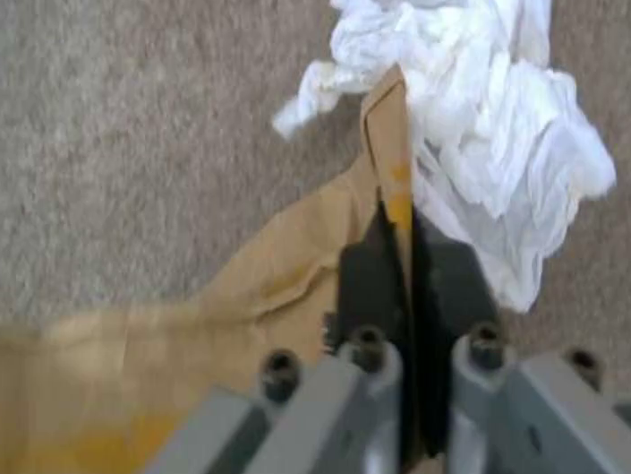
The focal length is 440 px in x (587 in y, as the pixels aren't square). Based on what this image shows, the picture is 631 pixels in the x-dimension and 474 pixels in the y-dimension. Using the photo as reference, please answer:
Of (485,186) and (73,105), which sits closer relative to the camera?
(485,186)

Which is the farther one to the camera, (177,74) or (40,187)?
(40,187)

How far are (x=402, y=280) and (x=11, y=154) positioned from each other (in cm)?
26.1

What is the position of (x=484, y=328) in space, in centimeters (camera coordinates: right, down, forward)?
(3.6, 1.4, 8.8)

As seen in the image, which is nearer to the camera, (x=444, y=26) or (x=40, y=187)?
(x=444, y=26)

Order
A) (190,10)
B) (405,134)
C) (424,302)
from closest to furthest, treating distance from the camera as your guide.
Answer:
(424,302)
(405,134)
(190,10)

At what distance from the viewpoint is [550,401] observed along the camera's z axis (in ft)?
0.219

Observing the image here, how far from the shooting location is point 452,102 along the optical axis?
14.4 cm

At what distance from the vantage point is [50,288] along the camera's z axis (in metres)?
0.263

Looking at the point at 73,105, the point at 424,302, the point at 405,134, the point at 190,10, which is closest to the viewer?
the point at 424,302

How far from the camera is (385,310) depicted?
9.9 centimetres

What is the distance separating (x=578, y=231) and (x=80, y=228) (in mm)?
245

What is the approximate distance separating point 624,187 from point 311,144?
0.120m

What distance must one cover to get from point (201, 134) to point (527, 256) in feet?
0.498

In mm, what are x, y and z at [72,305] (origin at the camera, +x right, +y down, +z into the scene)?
(-134, 28, 256)

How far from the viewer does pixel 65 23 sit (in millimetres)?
251

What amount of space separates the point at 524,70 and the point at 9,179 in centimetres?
28.3

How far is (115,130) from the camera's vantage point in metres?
0.239

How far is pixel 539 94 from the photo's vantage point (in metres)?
0.134

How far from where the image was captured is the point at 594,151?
12.8cm

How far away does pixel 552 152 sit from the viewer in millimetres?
132

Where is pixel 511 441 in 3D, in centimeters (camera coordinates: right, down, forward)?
(3.7, 2.9, 7.8)
